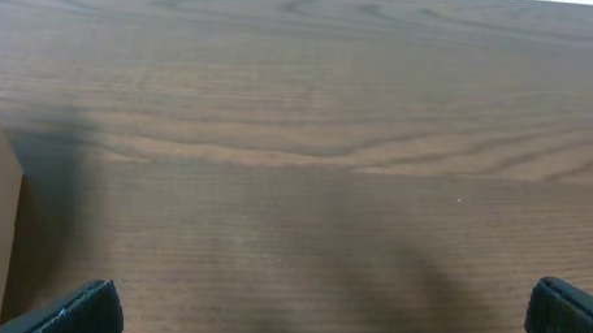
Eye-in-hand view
camera range to the surface at (371, 226): 10.3 inches
nearest pick (the surface at (379, 250), the surface at (224, 89)): The surface at (379, 250)
the surface at (207, 148) depth from viewpoint: 12.0 inches
the surface at (221, 158) range from camera: 11.7 inches
